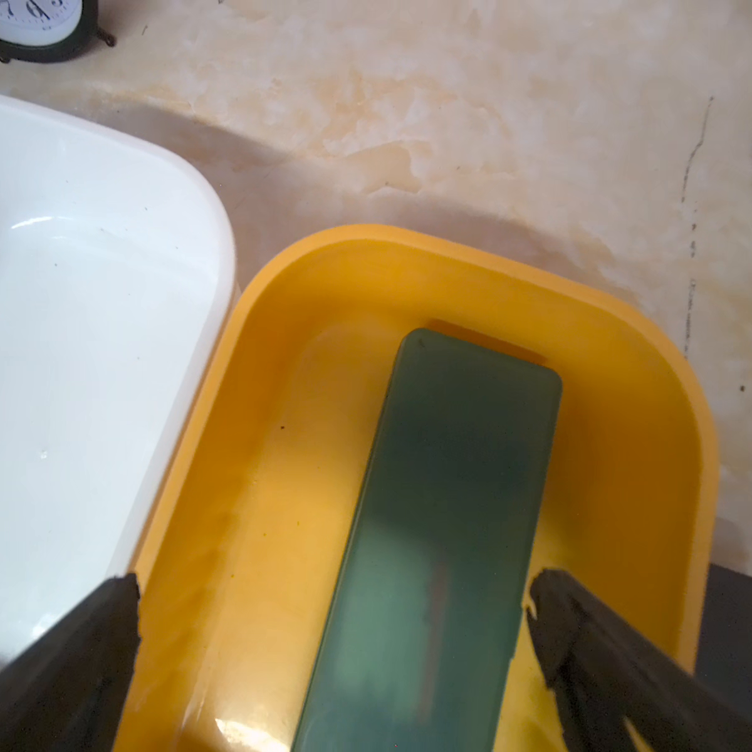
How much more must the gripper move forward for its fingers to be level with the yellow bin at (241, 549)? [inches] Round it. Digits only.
3

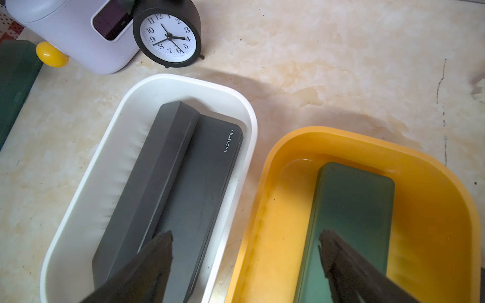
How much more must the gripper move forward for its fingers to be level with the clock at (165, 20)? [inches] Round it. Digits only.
8

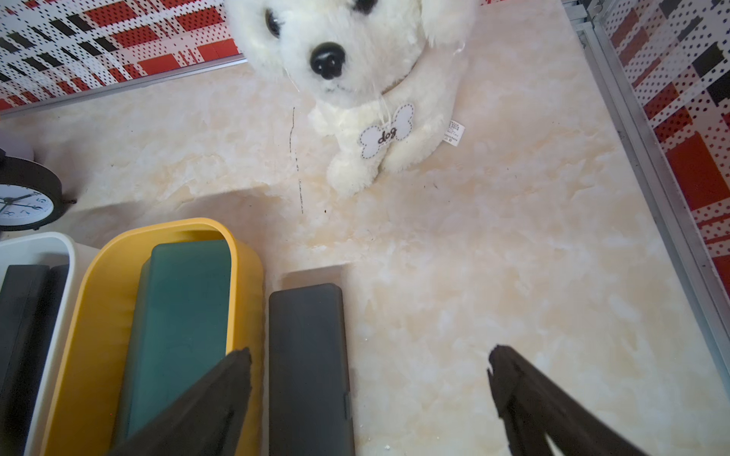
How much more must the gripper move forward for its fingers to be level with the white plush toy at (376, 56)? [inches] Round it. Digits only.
4

